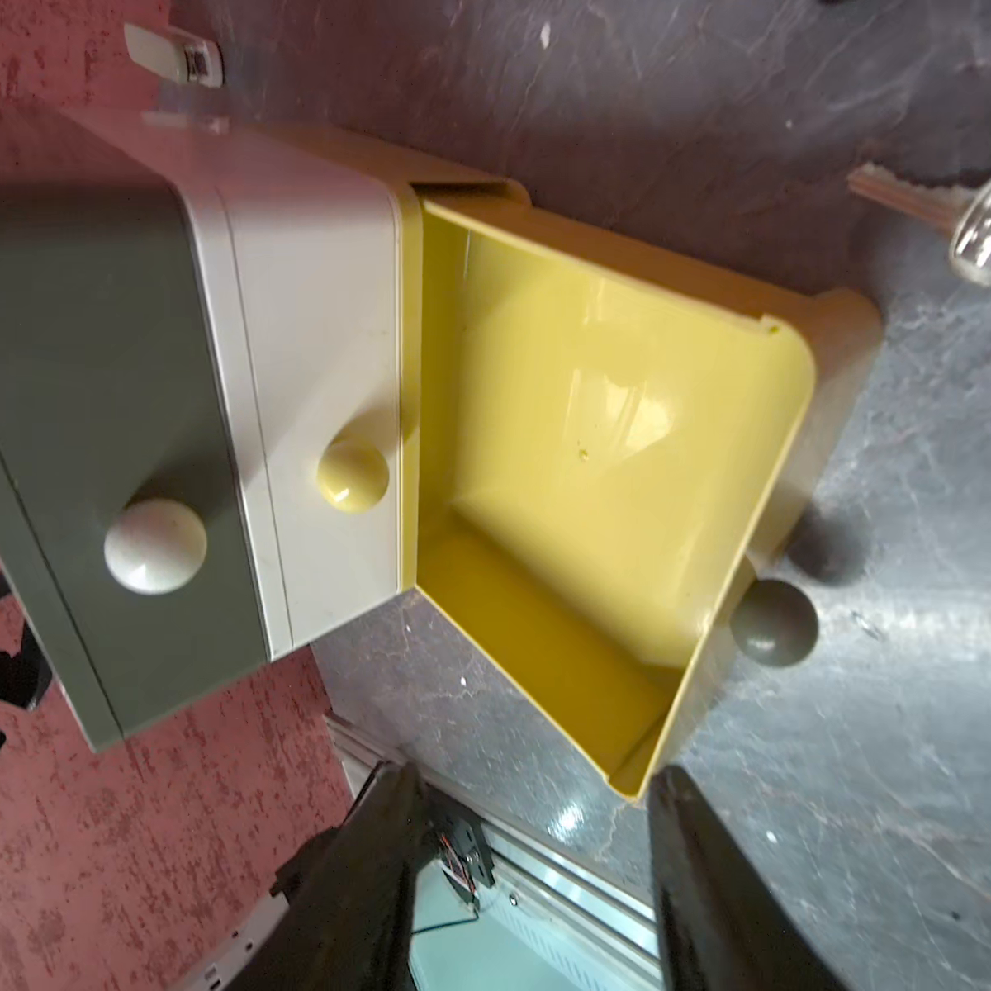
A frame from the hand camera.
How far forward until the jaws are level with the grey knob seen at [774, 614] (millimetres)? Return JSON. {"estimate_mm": 88}
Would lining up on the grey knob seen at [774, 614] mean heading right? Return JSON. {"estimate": true}
